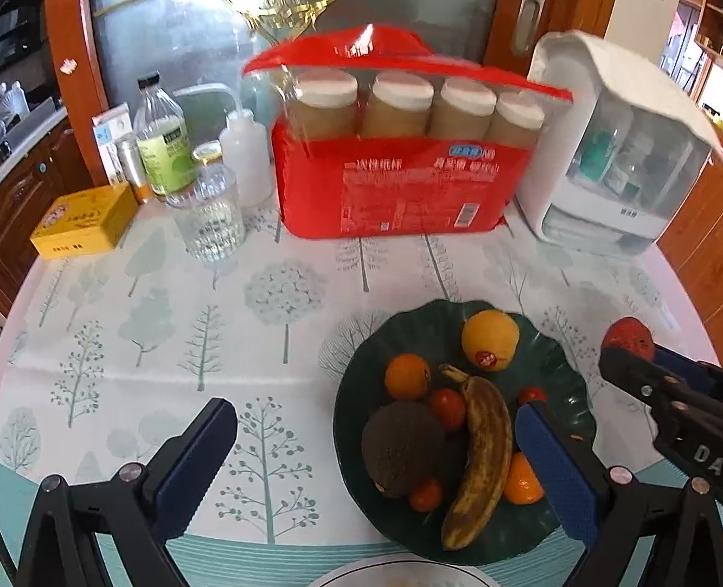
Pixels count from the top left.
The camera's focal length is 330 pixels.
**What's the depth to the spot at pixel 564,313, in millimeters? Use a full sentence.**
Seen from the camera, the spot at pixel 564,313 lies at a depth of 350mm.

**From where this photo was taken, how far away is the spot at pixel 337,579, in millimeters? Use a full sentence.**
In this image, the depth of the spot at pixel 337,579 is roughly 183mm.

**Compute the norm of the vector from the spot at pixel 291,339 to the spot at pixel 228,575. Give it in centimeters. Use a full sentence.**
The straight-line distance between the spot at pixel 291,339 and the spot at pixel 228,575 is 22.5cm.

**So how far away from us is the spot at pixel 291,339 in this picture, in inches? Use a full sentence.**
The depth of the spot at pixel 291,339 is 12.2in.

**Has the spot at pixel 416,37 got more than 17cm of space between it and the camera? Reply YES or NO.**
YES

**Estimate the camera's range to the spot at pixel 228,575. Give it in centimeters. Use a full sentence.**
The spot at pixel 228,575 is at a depth of 17.5cm.

